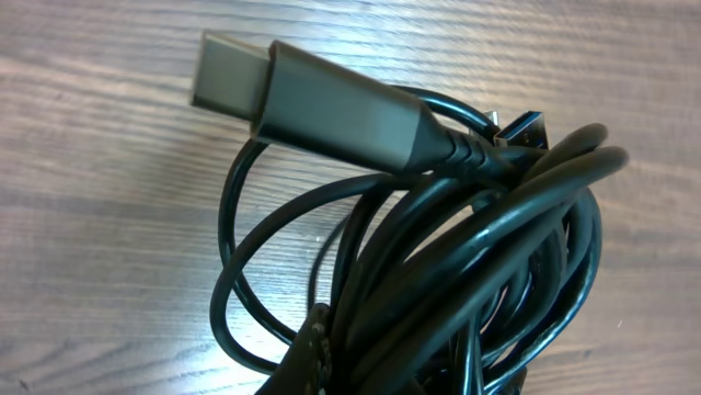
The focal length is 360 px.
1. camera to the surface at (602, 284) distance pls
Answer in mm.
298 mm
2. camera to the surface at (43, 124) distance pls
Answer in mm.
184 mm
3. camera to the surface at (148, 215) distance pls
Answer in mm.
207 mm
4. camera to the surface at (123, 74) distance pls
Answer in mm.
186 mm
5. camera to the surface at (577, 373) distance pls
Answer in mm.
320 mm
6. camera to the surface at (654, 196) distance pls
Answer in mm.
286 mm
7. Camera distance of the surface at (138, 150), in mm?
197 mm
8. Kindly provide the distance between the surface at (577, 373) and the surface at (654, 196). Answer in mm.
169 mm
